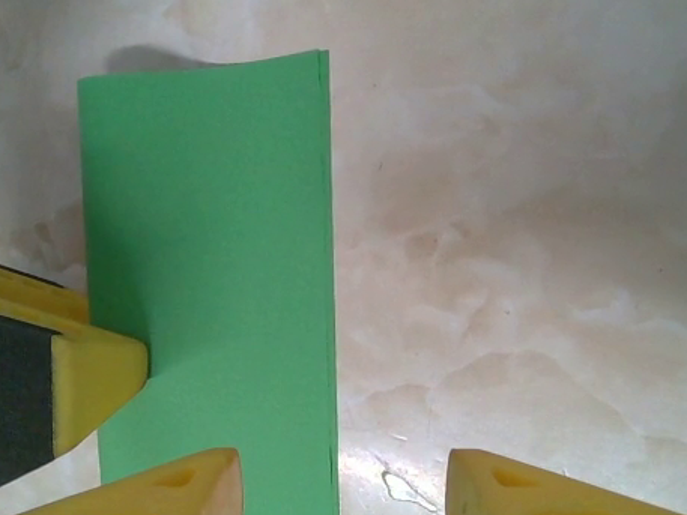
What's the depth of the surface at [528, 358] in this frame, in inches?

Around 5.5 in

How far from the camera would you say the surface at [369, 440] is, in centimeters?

Around 16.6 cm

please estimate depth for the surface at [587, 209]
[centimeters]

Around 13.0 cm

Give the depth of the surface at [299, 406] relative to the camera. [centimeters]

Around 17.6 cm

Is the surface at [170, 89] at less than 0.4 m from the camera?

Yes

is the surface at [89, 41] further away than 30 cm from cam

No

